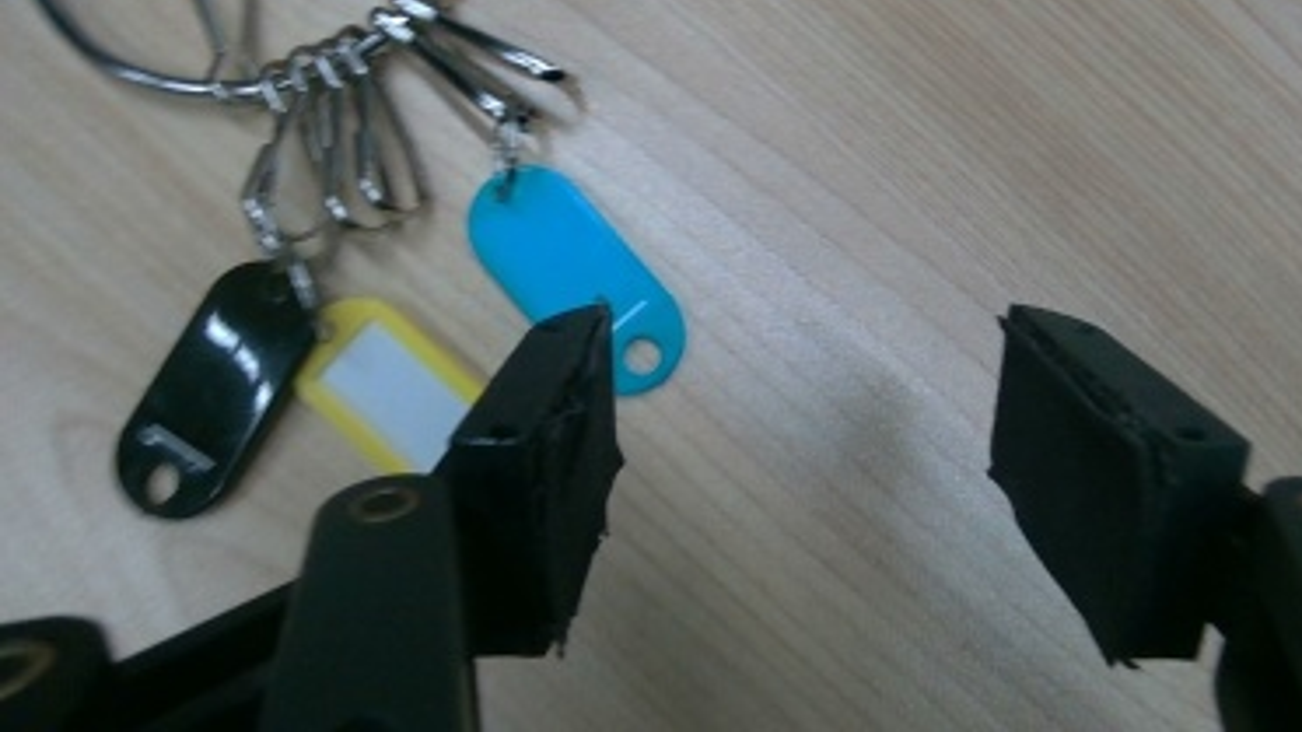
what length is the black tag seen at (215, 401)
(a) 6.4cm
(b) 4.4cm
b
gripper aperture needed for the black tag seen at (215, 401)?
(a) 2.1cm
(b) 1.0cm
a
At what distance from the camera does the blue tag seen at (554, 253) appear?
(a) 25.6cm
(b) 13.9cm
b
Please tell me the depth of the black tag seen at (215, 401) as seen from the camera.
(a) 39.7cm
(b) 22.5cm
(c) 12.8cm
c
